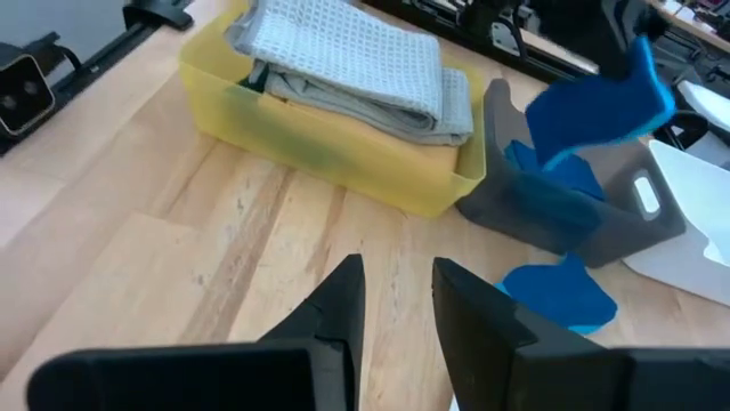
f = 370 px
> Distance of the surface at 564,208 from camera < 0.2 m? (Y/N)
N
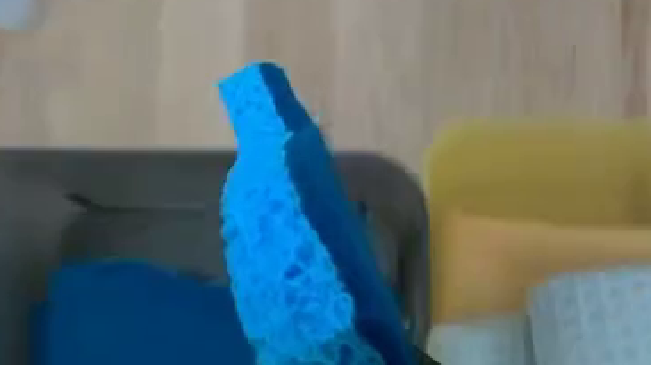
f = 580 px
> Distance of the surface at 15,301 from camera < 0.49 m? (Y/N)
Y
